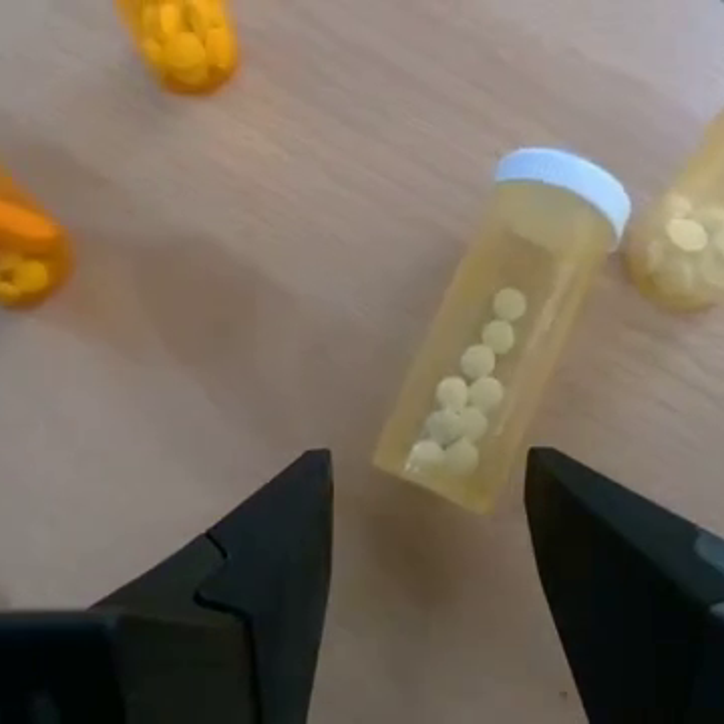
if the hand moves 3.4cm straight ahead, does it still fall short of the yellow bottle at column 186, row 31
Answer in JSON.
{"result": true}

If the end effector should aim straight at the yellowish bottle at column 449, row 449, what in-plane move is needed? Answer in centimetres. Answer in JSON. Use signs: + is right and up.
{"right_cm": 0.2, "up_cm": 0.3}

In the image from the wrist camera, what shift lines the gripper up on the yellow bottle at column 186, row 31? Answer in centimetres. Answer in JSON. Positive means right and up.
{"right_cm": -5.2, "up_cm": 7.3}

